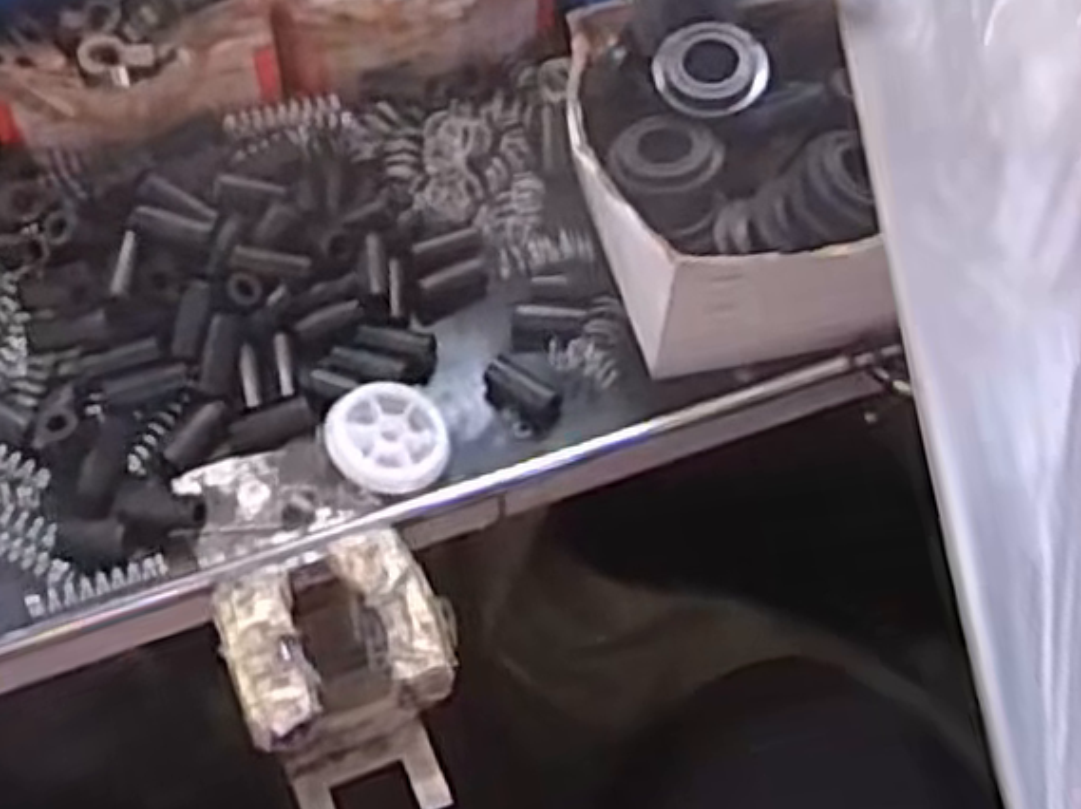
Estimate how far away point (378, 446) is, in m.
0.522
